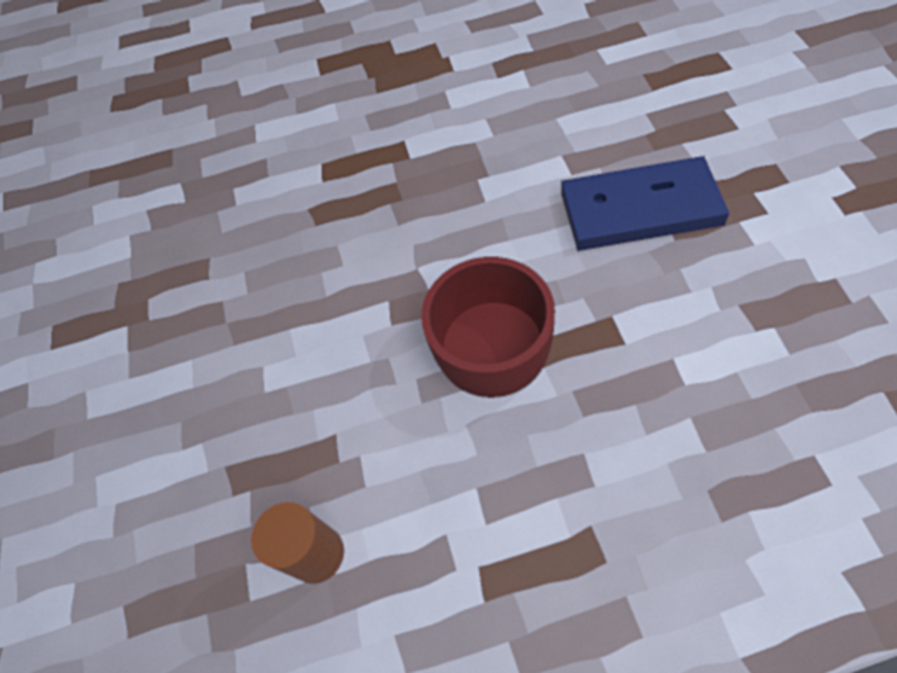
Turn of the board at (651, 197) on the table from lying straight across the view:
8 deg
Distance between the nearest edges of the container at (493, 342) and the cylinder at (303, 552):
10.4 centimeters
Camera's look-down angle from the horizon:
61 deg
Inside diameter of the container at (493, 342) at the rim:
6.7 centimeters
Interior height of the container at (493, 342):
4.1 centimeters
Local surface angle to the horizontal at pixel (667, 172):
0 deg
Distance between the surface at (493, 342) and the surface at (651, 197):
14.9 centimeters
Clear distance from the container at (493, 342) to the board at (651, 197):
5.3 centimeters
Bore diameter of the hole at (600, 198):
0.9 centimeters
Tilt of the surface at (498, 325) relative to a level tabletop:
0 deg
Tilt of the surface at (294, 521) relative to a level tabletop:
0 deg
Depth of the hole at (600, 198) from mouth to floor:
0.7 centimeters
